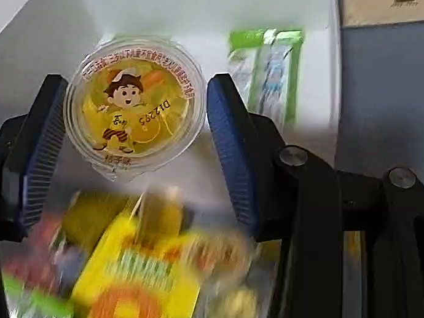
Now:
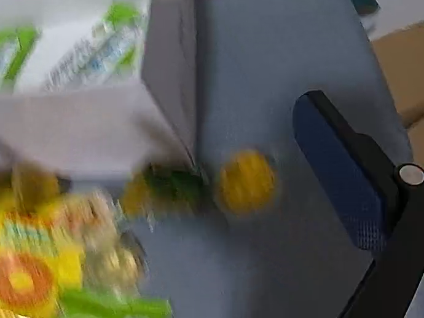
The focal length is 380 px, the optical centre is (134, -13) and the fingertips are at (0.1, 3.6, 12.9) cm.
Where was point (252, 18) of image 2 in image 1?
[388, 62]
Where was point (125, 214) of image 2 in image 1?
[260, 258]
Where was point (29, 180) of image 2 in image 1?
[154, 208]
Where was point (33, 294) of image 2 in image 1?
out of view
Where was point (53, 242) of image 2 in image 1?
[169, 276]
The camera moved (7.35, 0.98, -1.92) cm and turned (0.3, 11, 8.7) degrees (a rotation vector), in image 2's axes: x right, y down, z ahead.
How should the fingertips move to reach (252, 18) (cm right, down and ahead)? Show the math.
Same point in image 1: (388, 62)
Lens distortion: too large to triangulate
Estimated depth ≈ 35.2 cm
Right of the camera ≈ 11.4 cm
Down from the camera ≈ 3.0 cm
From the fingertips = (right, down, depth) − fingertips = (11.4, 3.0, 35.2) − (0.1, 3.6, 12.9) = (11.3, -0.6, 22.3) cm
Between the fingers? no
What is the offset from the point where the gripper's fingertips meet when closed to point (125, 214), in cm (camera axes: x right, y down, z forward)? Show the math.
Same point in image 1: (260, 258)
Lens distortion: too large to triangulate
Estimated depth ≈ 21.1 cm
Right of the camera ≈ -0.5 cm
Down from the camera ≈ 14.5 cm
From the fingertips = (right, down, depth) − fingertips = (-0.5, 14.5, 21.1) − (0.1, 3.6, 12.9) = (-0.6, 10.9, 8.2) cm
Between the fingers? no
